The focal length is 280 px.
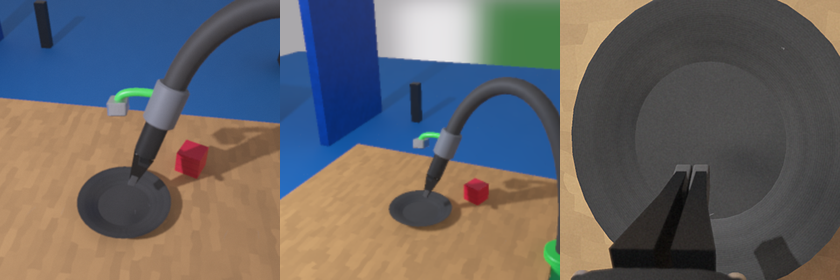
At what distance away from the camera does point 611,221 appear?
7.57 inches

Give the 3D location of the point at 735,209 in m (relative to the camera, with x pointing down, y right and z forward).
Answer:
(0.044, 0.023, 0.179)

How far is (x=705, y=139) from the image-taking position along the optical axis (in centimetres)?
18.2

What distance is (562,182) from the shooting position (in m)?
0.23

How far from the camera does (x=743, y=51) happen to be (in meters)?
0.17

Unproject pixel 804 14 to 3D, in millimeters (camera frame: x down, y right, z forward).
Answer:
(-73, 61, 162)

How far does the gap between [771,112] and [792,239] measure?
0.07m

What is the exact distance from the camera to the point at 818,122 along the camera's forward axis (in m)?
0.15

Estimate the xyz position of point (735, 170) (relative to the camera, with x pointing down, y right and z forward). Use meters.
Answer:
(0.019, 0.023, 0.177)

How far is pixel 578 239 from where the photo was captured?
22.4 cm

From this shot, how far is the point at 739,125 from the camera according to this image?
0.573 feet

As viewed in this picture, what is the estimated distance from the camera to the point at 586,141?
0.20m

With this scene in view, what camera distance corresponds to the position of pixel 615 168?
197 mm
